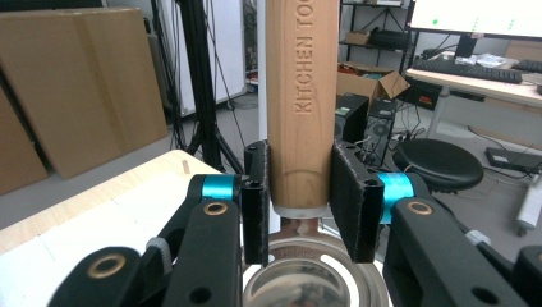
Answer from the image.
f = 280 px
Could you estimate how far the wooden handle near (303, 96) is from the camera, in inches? Looks like 3.6 inches.
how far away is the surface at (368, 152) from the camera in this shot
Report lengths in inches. 66.6 inches.
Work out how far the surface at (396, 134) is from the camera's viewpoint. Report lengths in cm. Depth: 200.4 centimetres.
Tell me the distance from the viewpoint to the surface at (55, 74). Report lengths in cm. Around 145.7 centimetres.
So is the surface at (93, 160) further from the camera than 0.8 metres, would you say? yes
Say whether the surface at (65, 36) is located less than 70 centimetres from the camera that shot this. no
